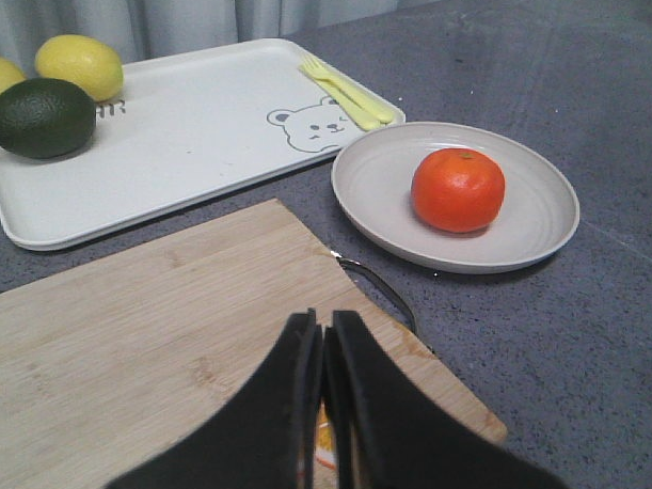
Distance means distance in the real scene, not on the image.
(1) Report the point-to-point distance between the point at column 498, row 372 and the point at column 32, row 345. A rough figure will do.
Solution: 28 centimetres
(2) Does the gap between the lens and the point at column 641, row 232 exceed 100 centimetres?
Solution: no
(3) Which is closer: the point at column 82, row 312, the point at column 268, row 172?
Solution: the point at column 82, row 312
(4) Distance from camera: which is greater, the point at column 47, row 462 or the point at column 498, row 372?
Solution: the point at column 498, row 372
